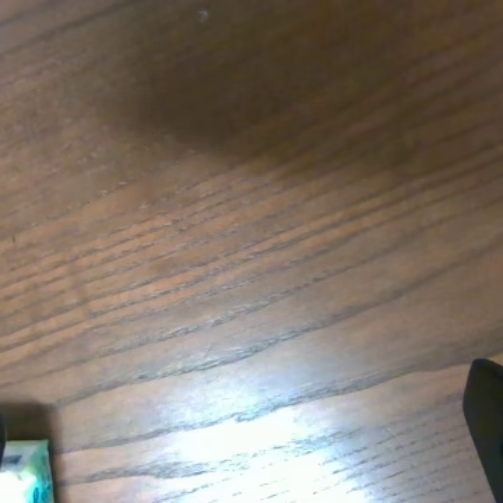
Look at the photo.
How much space is there between your fingertips and the green packet seen at (25, 477) in metres? Leave out the unit.
Answer: 0.127
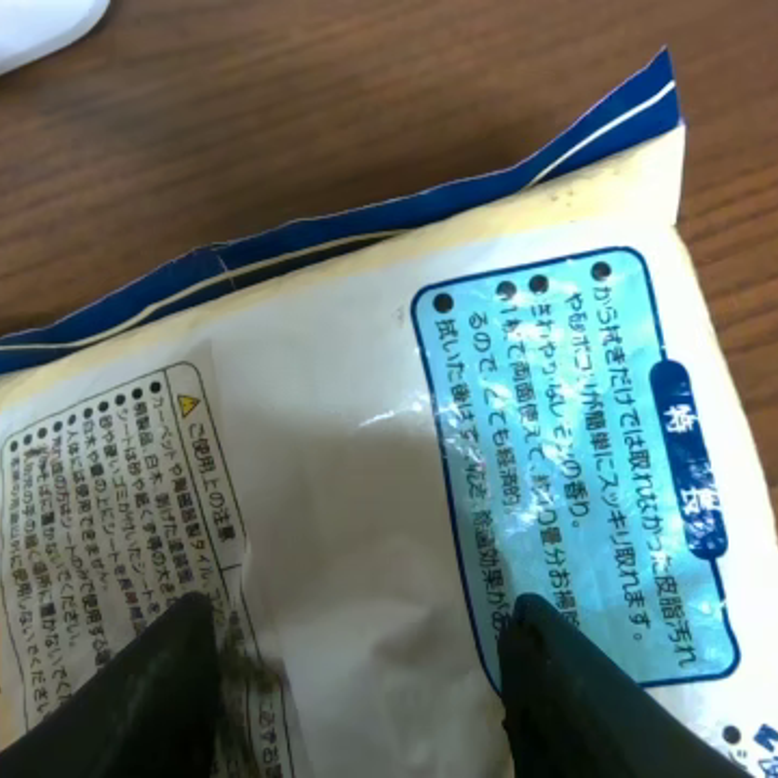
How much space is there between your fingertips and the packet seen at (383, 422) in metres? Leave out the unit.
Answer: 0.031
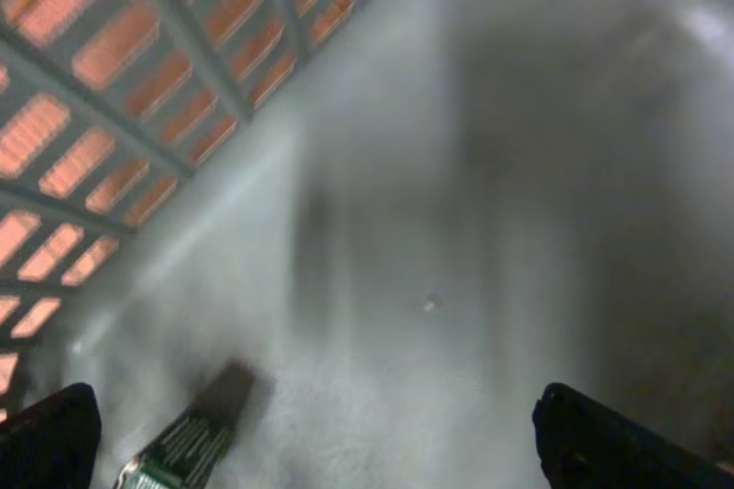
How much space is there between your fingertips and the dark green packet seen at (165, 474) in metres? Leave out the unit.
Answer: 0.078
